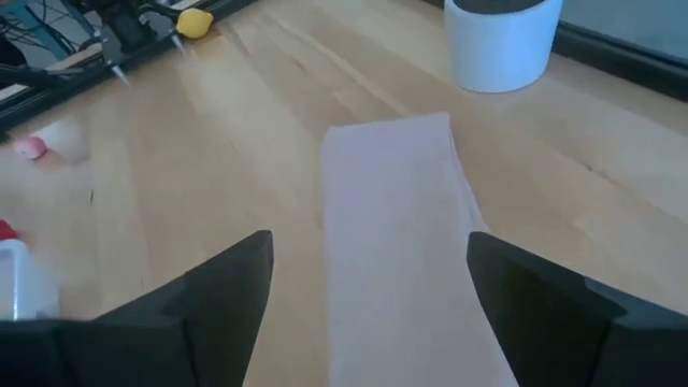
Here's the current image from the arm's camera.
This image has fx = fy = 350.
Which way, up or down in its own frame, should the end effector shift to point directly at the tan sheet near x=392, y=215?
It's down in the gripper's frame.
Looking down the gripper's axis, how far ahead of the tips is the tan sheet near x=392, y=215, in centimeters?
Still 14.5 cm.
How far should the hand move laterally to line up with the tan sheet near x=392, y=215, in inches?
My estimate is 0.9 in to the right.
